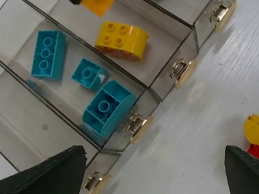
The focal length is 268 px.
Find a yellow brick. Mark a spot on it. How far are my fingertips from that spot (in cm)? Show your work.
Where the fingertips would meet: at (152, 151), depth ≈ 14.9 cm
Yellow brick: at (122, 40), depth ≈ 30.9 cm
Forward = object depth - fingertip depth = 30.9 - 14.9 = 16.0 cm
Right of the fingertips ≈ -4.1 cm
Down from the fingertips ≈ -11.0 cm
Straight-line distance = √(forward² + right² + down²) = √(16.0² + (-4.1)² + (-11.0)²) = 19.8 cm
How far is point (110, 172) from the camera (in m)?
0.33
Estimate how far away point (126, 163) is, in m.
0.33
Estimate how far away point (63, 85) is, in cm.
36.4
